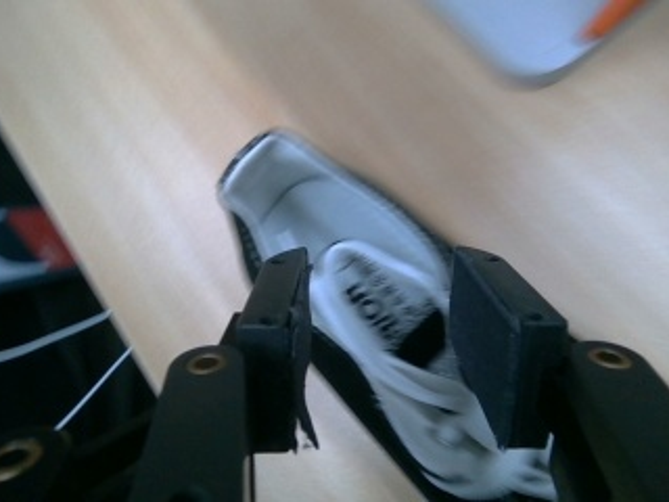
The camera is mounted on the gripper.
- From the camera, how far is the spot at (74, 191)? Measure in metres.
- Around 0.249 m.
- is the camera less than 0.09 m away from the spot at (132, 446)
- yes
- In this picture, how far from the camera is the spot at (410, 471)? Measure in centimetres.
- Maybe 18.2 cm.
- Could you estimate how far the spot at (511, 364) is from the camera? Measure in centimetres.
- Depth: 7.1 cm.
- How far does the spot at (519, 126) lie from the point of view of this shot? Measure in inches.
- I'd say 8.1 in.
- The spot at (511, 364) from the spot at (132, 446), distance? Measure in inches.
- My estimate is 2.2 in.
